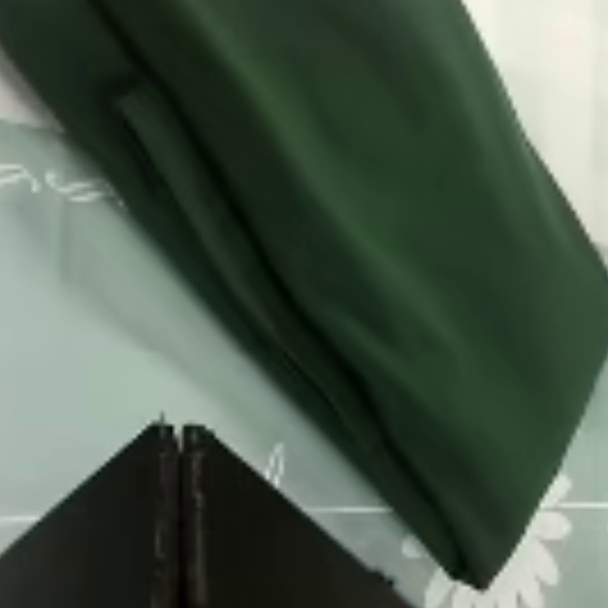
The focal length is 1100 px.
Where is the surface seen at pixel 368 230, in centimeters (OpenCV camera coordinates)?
(2.5, -2.9, 43.4)

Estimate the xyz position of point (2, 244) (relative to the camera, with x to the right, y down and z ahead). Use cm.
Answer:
(-9.9, -2.0, 35.4)

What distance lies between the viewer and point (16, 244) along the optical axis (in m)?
0.36

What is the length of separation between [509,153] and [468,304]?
2.71 inches

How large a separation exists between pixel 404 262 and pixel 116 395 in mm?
134

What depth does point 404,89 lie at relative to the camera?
0.45 meters

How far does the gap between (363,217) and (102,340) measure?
118 mm

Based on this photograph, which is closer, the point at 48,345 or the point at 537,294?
the point at 48,345

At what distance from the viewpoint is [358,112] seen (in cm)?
43.6

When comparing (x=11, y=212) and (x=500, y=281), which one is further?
(x=500, y=281)

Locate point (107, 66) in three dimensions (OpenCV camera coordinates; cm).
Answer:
(-6.8, -8.2, 37.5)

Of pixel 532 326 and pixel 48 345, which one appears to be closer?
pixel 48 345

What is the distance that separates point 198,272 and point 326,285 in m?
0.05

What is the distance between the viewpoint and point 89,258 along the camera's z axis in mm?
375

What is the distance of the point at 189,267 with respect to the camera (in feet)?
1.32

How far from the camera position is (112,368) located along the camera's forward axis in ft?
1.25

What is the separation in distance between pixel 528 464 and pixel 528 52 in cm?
19.7

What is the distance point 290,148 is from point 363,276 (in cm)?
5.8

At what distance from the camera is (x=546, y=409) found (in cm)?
50.7

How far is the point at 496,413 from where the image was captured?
47.9 cm

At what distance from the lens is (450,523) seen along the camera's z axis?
46.6cm
